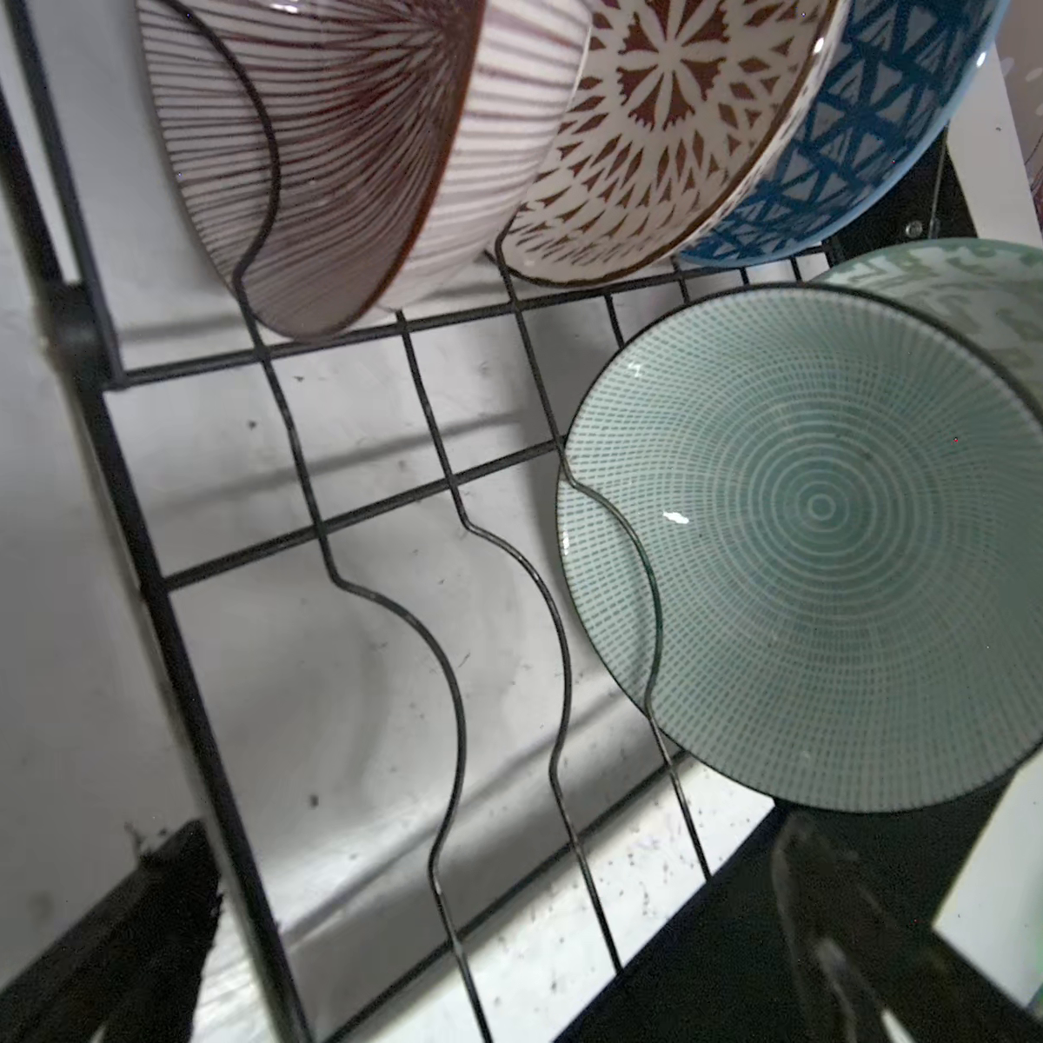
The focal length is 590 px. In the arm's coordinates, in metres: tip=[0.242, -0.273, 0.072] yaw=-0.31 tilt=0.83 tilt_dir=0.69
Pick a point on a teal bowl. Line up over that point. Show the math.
Teal bowl: pixel (830, 559)
Where the gripper would land: (363, 775)
Offset right in the picture ≈ 0.112 m
Offset up in the picture ≈ 0.051 m
Picture right, in the arm's axes = (cos(yaw), sin(yaw)) = (cos(-0.31), sin(-0.31)) = (0.952, -0.305)
Picture up, in the arm's axes = (-sin(yaw), cos(yaw)) = (0.305, 0.952)
Move = offset right * picture right + offset up * picture up = 0.112 * (0.952, -0.305) + 0.051 * (0.305, 0.952) = (0.122, 0.014) m
New position = tip + move = (0.242, -0.273) + (0.122, 0.014) = (0.364, -0.259) m
Length of the move = sqrt(0.122^2 + 0.014^2) = 0.123 m
Lined up already (within 0.02 m)? 0.123 >= 0.02, so no
